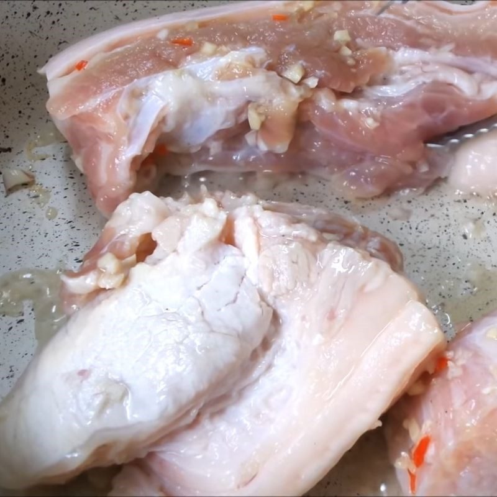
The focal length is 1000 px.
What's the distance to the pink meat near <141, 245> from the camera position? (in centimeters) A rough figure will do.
26 centimeters
